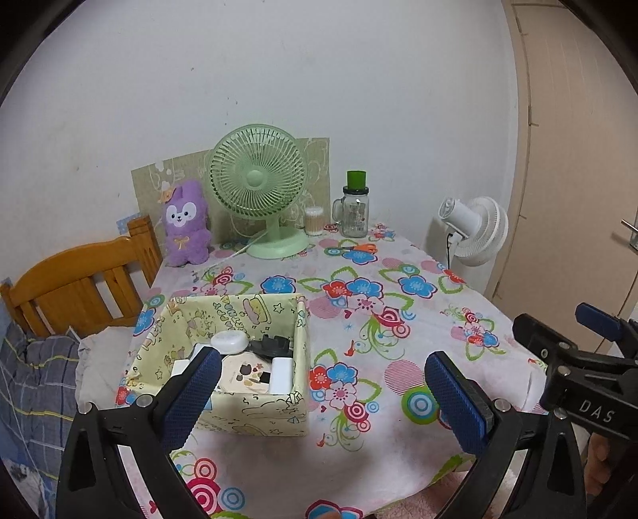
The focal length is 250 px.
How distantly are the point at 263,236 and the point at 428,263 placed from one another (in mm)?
436

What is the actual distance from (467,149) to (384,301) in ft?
2.79

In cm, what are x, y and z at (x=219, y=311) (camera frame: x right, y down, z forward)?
(-13.9, 4.5, 31.4)

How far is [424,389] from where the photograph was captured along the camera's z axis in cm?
28.3

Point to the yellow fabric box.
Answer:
(223, 375)

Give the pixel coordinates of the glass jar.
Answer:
(352, 212)

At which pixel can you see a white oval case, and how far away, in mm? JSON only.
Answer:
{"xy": [229, 342], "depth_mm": 296}

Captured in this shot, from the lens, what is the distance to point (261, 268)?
563mm

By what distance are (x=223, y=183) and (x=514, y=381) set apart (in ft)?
2.11

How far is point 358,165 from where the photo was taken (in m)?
0.72

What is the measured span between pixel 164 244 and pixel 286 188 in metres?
0.44

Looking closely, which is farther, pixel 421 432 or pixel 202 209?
pixel 202 209

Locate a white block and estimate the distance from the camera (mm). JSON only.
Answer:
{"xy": [281, 375], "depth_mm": 257}

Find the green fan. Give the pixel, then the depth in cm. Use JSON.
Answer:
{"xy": [259, 192], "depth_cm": 46.9}

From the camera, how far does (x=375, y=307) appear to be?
426 millimetres

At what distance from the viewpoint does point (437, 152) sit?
774 mm

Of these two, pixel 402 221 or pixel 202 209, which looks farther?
pixel 402 221

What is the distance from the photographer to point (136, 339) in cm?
35.7

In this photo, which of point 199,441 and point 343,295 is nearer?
point 199,441

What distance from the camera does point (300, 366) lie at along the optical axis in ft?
0.72

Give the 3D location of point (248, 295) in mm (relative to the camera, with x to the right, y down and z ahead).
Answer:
(-95, 22, 310)

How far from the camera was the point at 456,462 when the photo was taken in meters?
0.19
